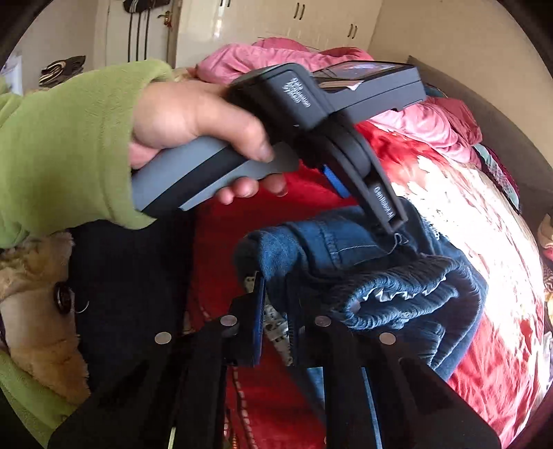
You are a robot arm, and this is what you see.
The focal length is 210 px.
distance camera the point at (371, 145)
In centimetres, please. Somewhere near 34.8 centimetres.
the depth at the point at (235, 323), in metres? Roughly 0.077 metres from the viewpoint.
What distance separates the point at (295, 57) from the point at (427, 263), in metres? Straight line: 0.543 metres.
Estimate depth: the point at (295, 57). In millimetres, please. Looks like 411 millimetres.
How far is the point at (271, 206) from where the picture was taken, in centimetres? Depth: 20.8 centimetres.
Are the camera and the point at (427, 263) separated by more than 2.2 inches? Yes.
